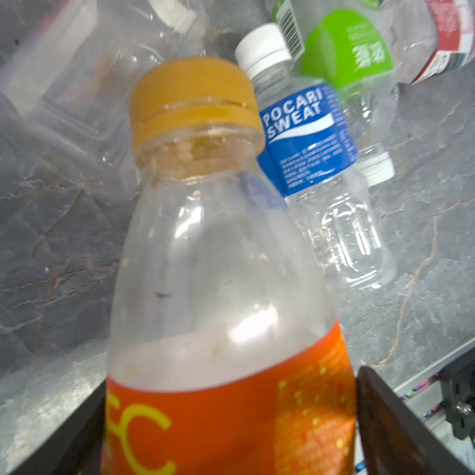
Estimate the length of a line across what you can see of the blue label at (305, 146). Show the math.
Physical size: about 4.7 cm
Edge pixels: (284, 99), (321, 181)
Size in the image = sqrt((321 - 284)^2 + (181 - 99)^2) = 90 px
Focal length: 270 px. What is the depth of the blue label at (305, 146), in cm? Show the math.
Distance from the camera = focal length * physical size / size in the image = 270 * 4.7 / 90 = 14.1 cm
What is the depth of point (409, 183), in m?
0.267
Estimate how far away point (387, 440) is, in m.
0.072
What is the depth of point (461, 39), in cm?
22.2
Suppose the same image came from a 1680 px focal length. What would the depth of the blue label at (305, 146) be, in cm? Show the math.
Distance from the camera = focal length * physical size / size in the image = 1680 * 4.7 / 90 = 87.7 cm
